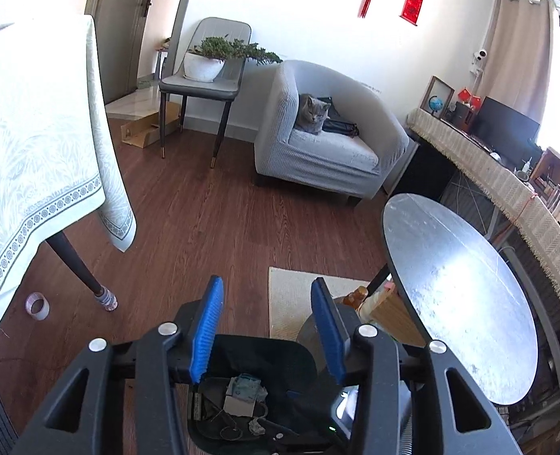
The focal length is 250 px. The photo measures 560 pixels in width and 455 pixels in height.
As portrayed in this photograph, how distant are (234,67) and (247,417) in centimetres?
160.4

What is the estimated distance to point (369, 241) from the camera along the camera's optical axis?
48.22 inches

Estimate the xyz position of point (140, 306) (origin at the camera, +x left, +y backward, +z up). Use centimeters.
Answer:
(41.4, -63.0, -24.3)

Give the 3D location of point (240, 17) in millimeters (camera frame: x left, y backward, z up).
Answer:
(220, -1101, 1295)

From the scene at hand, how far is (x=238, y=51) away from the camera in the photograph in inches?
41.45

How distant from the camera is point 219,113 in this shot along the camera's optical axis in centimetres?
153.5

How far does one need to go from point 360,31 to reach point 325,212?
4.044 ft

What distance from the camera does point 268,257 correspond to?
3.094 ft

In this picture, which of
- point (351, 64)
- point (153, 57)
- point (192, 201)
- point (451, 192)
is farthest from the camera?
point (153, 57)

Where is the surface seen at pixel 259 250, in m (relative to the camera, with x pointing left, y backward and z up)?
(0.079, -0.960, -0.089)

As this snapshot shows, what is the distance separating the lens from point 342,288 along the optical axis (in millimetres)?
939

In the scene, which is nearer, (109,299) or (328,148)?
(109,299)

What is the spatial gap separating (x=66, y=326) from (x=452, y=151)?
1949 millimetres

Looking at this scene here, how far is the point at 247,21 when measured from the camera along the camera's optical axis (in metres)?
1.122

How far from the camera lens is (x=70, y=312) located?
509 mm

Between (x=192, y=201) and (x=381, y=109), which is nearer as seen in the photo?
(x=192, y=201)

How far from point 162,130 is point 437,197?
2.009 m

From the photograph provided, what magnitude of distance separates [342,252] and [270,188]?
51.0 centimetres

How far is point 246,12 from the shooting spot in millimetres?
1079

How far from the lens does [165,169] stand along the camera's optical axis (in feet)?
3.826

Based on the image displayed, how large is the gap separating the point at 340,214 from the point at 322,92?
0.760 metres

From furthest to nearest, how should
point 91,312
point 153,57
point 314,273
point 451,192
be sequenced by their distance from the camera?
point 153,57 > point 451,192 > point 314,273 > point 91,312

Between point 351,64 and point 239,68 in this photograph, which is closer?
point 239,68
